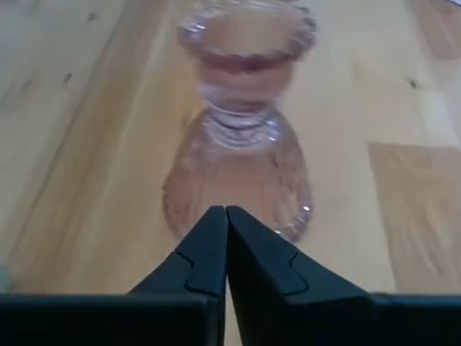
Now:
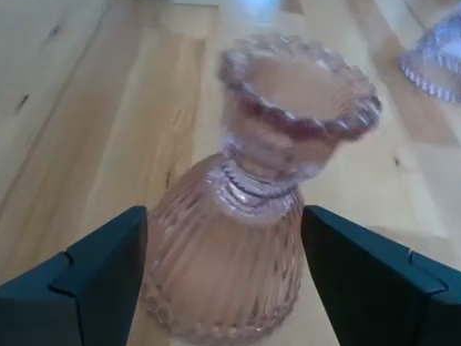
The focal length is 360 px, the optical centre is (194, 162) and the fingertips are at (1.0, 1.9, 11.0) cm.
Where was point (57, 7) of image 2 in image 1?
out of view
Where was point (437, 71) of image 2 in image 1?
out of view
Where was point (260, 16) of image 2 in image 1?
out of view
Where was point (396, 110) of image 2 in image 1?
[420, 34]
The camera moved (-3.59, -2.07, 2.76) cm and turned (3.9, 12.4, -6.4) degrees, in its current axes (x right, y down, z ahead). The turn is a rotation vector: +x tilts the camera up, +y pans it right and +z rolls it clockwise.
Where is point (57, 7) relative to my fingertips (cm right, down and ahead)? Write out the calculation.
Match in image 1: out of view, so can't triangulate
Depth ≈ 27.2 cm
Right of the camera ≈ -10.5 cm
Down from the camera ≈ -11.8 cm
Offset = (right, down, depth) − fingertips = (-10.5, -11.8, 27.2) − (1.0, 1.9, 11.0) = (-11.5, -13.7, 16.2) cm
Between the fingers? no
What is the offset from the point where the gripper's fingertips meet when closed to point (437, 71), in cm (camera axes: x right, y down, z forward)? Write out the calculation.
Match in image 1: out of view, so can't triangulate
Depth ≈ 28.2 cm
Right of the camera ≈ 19.3 cm
Down from the camera ≈ -7.2 cm
Offset = (right, down, depth) − fingertips = (19.3, -7.2, 28.2) − (1.0, 1.9, 11.0) = (18.3, -9.1, 17.2) cm
Between the fingers? no
